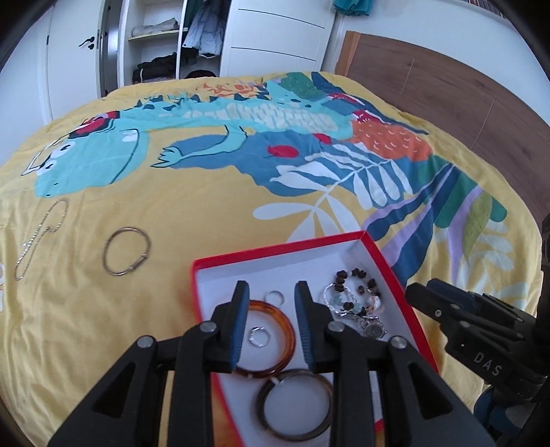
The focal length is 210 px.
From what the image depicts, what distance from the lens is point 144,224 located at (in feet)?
0.785

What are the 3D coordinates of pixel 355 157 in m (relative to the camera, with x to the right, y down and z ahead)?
(0.192, -0.169, 0.437)

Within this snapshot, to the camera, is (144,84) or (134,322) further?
(144,84)

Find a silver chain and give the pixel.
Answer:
[38, 237]

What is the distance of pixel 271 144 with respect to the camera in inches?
16.18

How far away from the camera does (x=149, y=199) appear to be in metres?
0.264

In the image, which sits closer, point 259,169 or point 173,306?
point 173,306

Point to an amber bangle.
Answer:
(287, 325)

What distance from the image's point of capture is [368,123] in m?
0.553

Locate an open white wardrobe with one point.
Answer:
[165,41]

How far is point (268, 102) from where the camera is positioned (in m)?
0.609

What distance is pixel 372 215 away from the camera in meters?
0.315

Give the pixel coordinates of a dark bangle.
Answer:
[296, 433]

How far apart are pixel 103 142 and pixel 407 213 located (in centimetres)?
67.7

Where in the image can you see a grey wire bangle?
[127, 251]

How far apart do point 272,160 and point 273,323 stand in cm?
28.2

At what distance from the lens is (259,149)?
0.387 metres

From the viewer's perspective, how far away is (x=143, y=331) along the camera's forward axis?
15.9cm

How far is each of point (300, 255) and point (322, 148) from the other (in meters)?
0.313

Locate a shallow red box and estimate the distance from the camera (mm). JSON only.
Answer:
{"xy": [326, 261], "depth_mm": 248}

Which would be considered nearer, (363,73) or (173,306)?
(173,306)

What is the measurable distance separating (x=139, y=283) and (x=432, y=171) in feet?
1.968

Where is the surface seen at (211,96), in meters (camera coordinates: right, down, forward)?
(-0.216, -0.479, 0.614)
